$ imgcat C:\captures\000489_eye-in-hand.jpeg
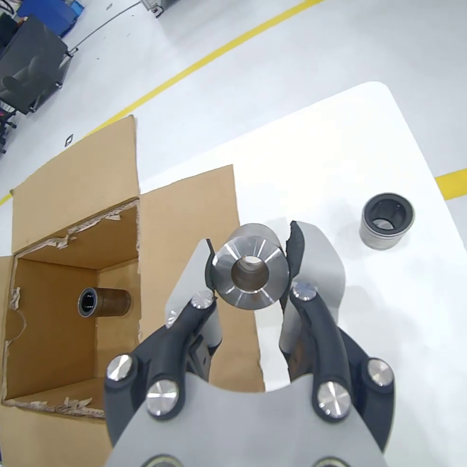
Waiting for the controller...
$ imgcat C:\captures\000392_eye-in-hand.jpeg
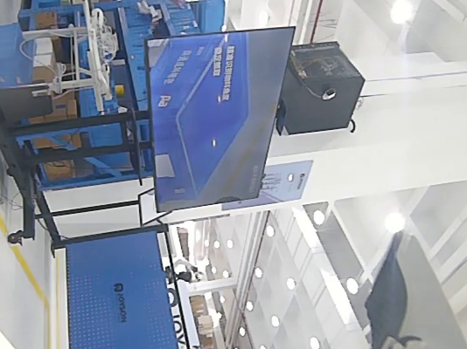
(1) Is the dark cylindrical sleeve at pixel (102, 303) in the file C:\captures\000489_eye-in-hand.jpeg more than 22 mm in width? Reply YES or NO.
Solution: YES
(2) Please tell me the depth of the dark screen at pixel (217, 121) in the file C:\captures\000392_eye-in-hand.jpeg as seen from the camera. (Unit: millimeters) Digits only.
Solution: 2573
